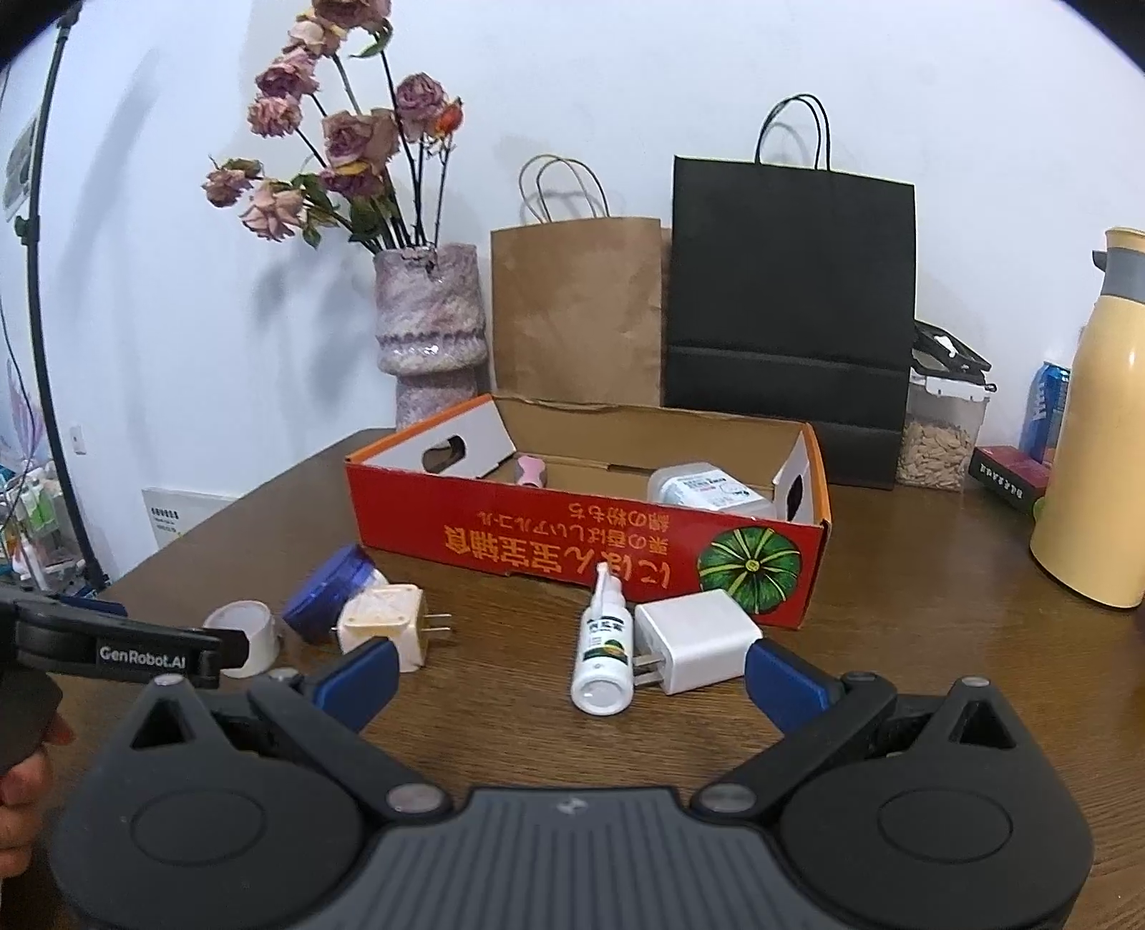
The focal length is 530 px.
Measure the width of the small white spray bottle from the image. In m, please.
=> 0.025 m
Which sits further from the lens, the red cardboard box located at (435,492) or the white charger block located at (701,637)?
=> The red cardboard box
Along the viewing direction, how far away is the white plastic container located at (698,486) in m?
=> 0.375 m
